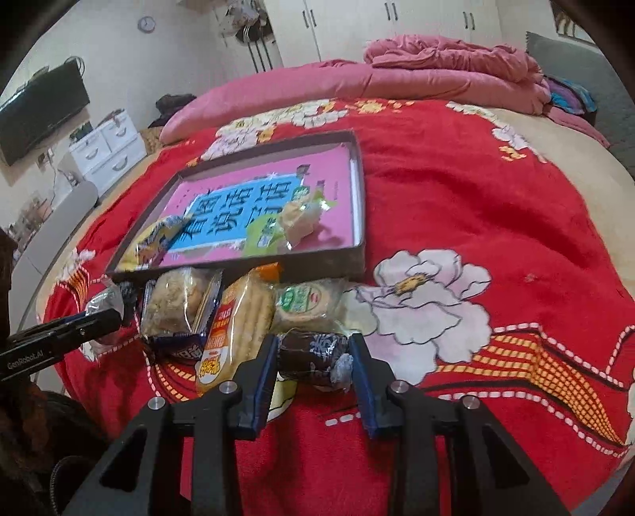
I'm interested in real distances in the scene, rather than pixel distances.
Distance (the spot at (195,286), the spot at (257,110)): 25 inches
the spot at (140,378) z distance from camera: 6 inches
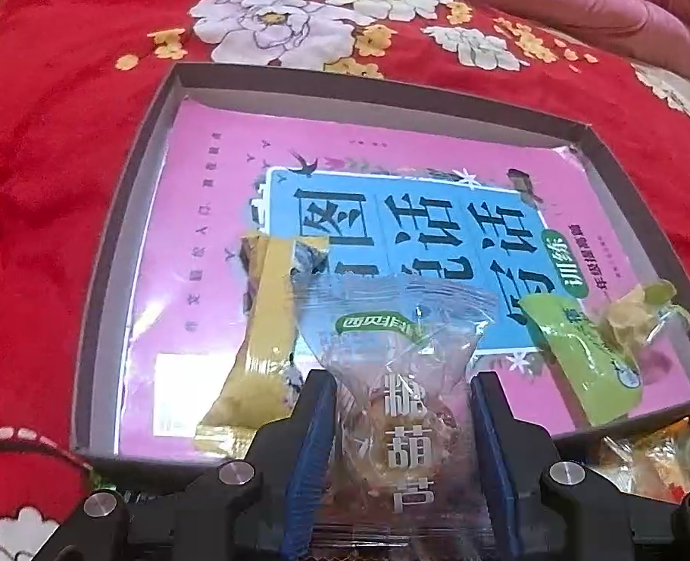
Distance (the spot at (560,327), the spot at (564,216)): 4 inches
the spot at (640,539) z distance from camera: 2 inches
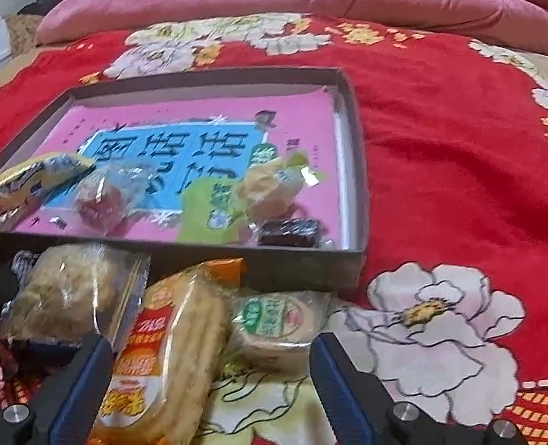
Distance (the spot at (87,380), the spot at (228,247)): 4 inches
the spot at (359,214) z distance from camera: 8 inches
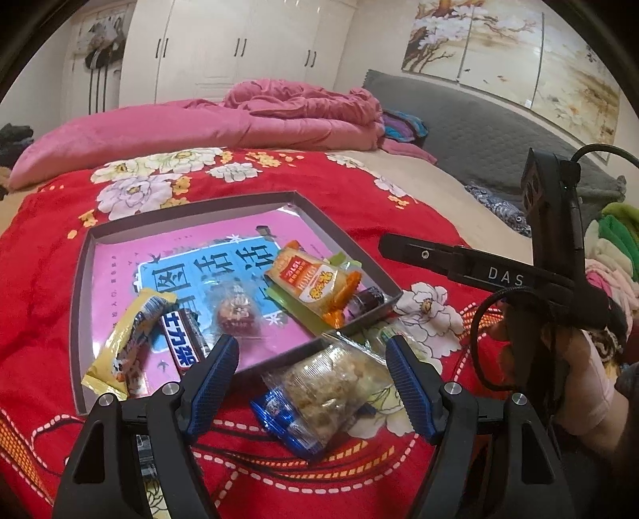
Distance (the spot at (459,173), the spot at (478,120)): 15 inches
the spot at (459,173) z distance from camera: 48 inches
